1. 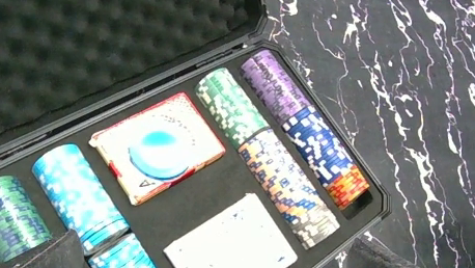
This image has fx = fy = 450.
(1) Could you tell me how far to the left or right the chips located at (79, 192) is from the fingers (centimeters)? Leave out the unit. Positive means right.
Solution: -10.0
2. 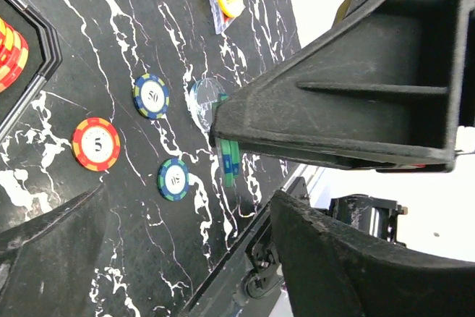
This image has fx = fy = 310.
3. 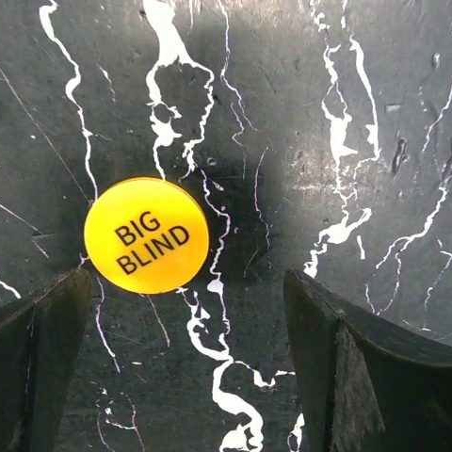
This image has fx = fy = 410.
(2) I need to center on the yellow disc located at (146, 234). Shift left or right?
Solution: left
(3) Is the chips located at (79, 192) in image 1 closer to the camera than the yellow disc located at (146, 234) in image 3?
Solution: No
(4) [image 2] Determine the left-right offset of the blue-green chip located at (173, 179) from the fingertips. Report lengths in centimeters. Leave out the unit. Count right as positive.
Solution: -1.4
